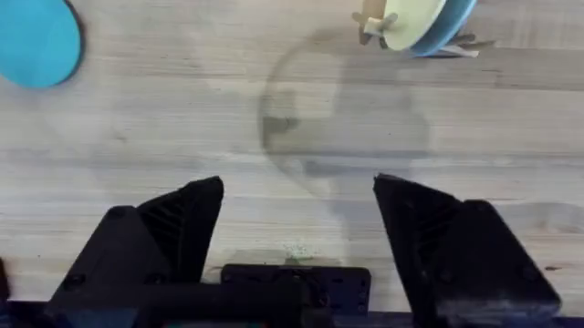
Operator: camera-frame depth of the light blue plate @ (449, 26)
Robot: 0.276 metres
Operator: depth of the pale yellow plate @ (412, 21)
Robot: 0.299 metres
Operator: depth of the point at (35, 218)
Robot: 0.434 metres
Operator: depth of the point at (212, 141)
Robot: 0.408 metres
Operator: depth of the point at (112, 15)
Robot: 0.369 metres
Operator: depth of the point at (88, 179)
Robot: 0.420 metres
